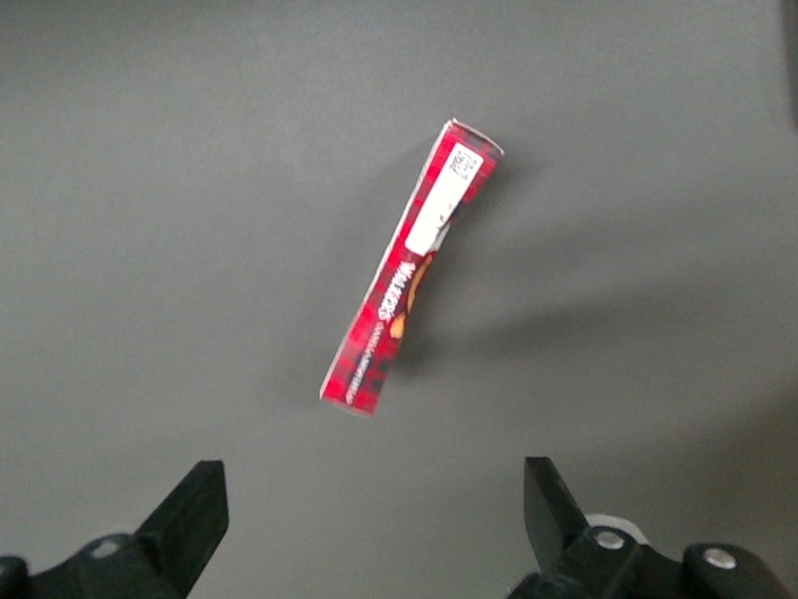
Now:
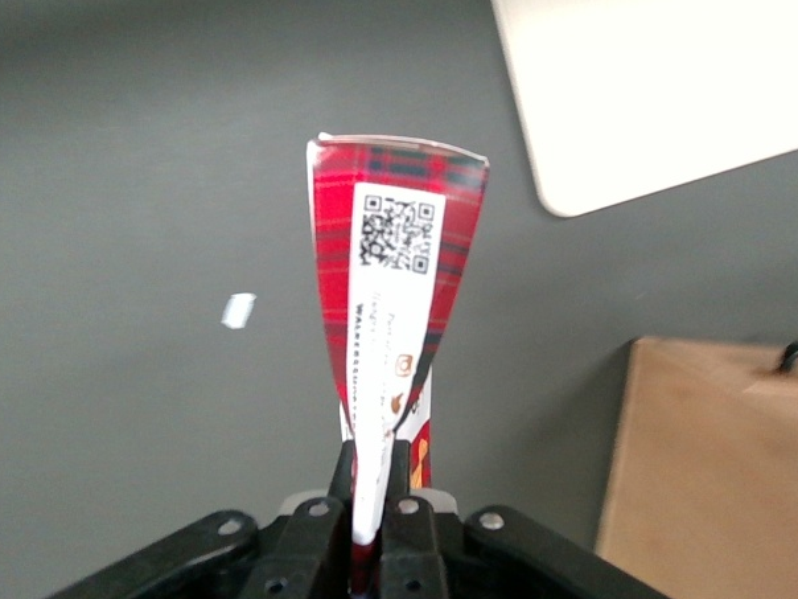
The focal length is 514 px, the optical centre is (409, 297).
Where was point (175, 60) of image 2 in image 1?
out of view
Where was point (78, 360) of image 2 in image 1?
[210, 314]
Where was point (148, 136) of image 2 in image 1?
[302, 34]
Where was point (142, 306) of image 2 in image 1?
[285, 250]
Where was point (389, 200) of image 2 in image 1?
moved
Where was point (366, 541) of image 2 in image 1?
moved
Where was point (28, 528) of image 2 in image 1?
[154, 501]
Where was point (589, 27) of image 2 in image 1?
out of view
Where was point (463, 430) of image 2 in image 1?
[666, 415]
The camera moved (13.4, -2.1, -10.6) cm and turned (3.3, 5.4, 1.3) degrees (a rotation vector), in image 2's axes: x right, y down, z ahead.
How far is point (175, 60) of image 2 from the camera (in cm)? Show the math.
Match in image 1: out of view, so can't triangulate
Depth ≈ 50.0 cm
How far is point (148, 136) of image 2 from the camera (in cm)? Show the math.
Match in image 1: (302, 34)
Lens distortion: small
Corrected for the turn = (302, 34) rotated by (-3.3, -5.4, -1.3) degrees = (248, 67)
Parallax in x = 248 - 148 = 100 px
Pixels from centre = 248 - 409 = -161 px
Depth = (focal length * move right - pixels from centre * move ahead) / parallax = (514 * 13.4 - (-161) * (-10.6)) / 100 = (6887.6 - 1706.6) / 100 = 5181 / 100 = 51.8 cm
